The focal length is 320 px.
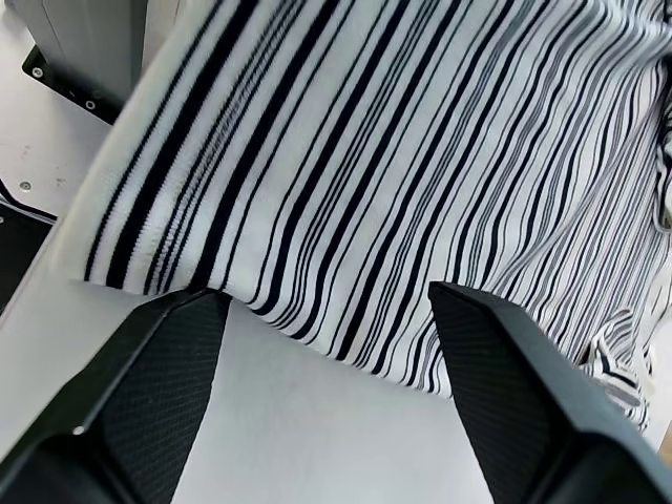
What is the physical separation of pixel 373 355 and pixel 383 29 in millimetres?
114

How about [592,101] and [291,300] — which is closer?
[291,300]

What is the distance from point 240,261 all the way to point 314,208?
0.097 feet

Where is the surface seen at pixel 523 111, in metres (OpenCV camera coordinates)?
(0.079, -0.067, 0.133)

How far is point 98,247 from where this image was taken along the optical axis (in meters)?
0.076

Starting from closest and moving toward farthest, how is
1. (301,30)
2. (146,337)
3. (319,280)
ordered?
(146,337)
(301,30)
(319,280)

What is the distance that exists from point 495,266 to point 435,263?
1.57 inches

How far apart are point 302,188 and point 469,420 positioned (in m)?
0.078

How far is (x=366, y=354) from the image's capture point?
0.433 ft

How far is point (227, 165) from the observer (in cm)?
8.5

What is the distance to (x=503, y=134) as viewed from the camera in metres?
0.133

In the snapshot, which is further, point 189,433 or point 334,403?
point 334,403

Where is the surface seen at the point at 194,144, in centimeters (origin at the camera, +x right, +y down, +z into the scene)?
(-3.5, -3.2, 8.0)

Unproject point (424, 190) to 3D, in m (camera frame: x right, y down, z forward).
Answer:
(0.035, -0.031, 0.123)

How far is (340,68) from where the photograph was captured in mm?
93

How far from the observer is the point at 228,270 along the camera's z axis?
8.8 cm

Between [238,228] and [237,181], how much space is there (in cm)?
1.3

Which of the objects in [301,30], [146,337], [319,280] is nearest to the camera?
[146,337]

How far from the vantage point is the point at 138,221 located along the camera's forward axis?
3.03 inches

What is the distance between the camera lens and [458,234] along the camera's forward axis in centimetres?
13.8

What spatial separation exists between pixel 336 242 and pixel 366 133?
3.7cm

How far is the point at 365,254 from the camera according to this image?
118mm

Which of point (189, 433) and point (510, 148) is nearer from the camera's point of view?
point (189, 433)
